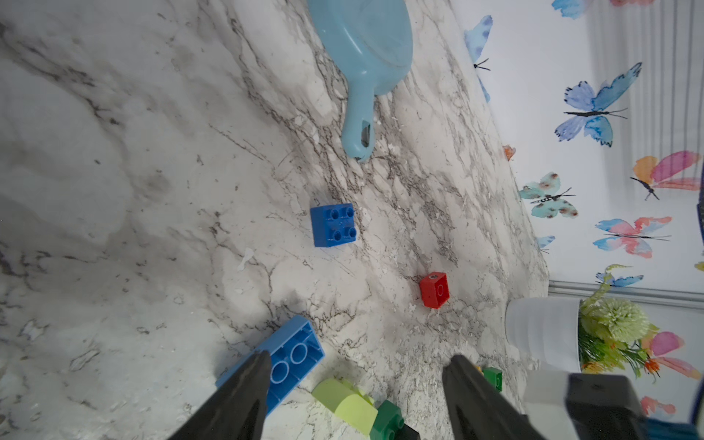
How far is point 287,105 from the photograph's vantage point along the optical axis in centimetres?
19.9

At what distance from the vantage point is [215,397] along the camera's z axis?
0.070 metres

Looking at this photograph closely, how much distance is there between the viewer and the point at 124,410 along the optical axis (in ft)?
0.423

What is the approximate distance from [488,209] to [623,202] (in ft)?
1.046

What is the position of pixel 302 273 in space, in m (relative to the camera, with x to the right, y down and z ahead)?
(-0.043, 0.038, 0.202)

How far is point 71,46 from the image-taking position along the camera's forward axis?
0.122 meters

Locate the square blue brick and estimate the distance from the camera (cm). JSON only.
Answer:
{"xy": [333, 225], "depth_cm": 20.2}

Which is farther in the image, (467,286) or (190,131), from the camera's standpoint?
(467,286)

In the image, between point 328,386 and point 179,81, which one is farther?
point 328,386

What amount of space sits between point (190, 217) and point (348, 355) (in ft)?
0.559

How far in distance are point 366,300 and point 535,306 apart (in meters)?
0.415

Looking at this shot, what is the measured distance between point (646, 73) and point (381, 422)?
577 millimetres

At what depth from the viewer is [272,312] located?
0.184 m

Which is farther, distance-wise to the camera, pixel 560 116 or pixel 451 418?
pixel 560 116

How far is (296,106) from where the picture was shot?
205mm

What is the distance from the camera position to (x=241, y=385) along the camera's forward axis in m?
0.078

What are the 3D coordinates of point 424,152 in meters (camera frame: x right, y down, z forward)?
(0.093, -0.089, 0.330)

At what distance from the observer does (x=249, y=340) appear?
171 mm
